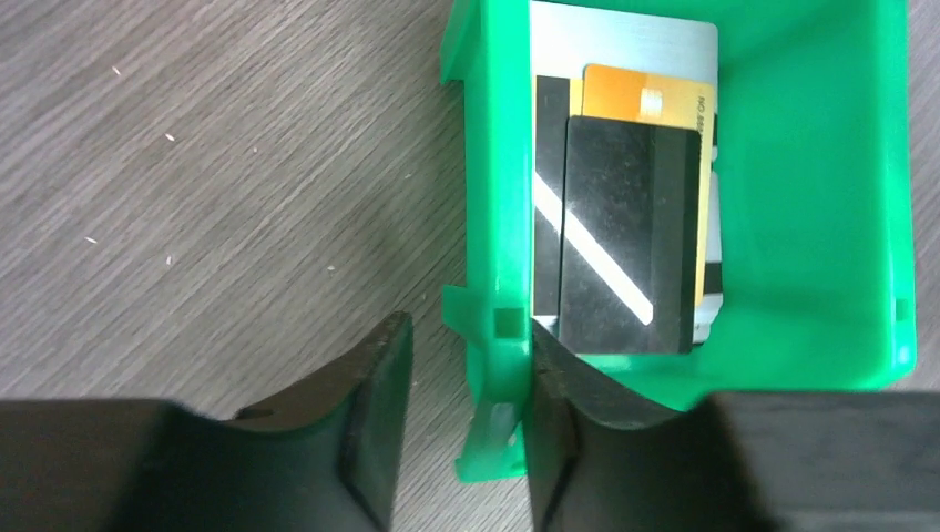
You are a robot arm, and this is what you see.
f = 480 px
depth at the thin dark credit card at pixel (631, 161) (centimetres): 17.6
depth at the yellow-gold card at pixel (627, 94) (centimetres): 17.6
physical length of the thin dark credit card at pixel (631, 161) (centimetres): 8.5
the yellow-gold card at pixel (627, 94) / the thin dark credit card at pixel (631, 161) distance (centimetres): 2.5
